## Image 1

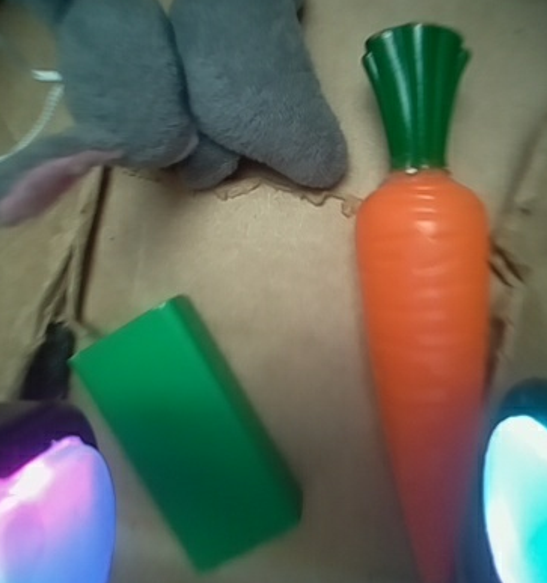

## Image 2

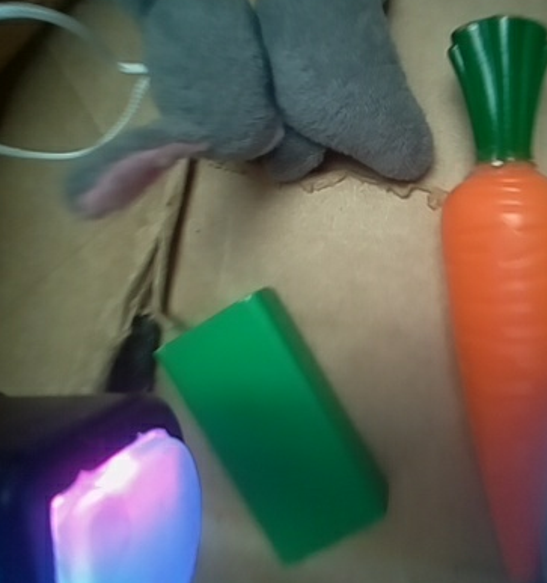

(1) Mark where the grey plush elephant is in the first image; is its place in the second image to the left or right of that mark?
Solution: Right
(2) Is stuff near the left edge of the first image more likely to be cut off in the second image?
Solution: No
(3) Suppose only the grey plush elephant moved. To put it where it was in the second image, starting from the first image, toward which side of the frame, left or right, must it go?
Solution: Right
